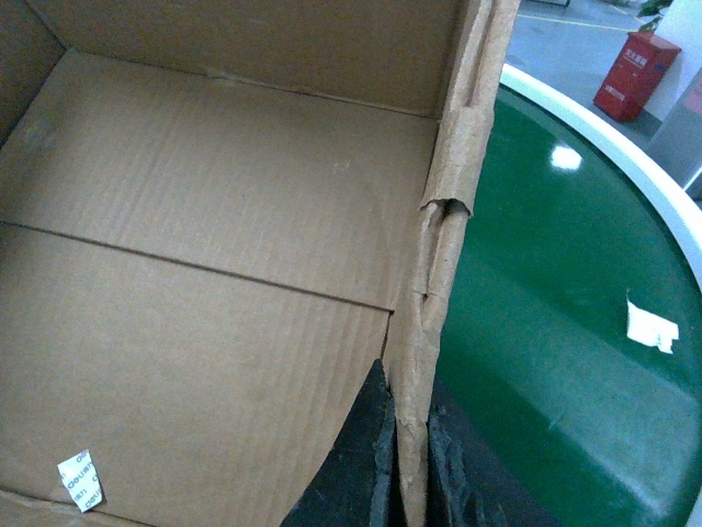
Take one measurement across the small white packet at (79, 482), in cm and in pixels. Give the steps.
Actual size ≈ 1.8 cm
Endpoints: (65, 488), (98, 476)
Size in the image = √((98 - 65)² + (488 - 476)²) = 35 px
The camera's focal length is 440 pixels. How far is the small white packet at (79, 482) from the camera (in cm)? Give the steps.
Distance from the camera = focal length × actual size / size in the image = 440 × 1.8 / 35 = 22.6 cm
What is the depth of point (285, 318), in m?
0.271
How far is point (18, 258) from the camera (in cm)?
28.1
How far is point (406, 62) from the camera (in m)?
0.273
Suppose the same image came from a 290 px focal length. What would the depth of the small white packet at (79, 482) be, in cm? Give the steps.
Distance from the camera = focal length × actual size / size in the image = 290 × 1.8 / 35 = 14.9 cm
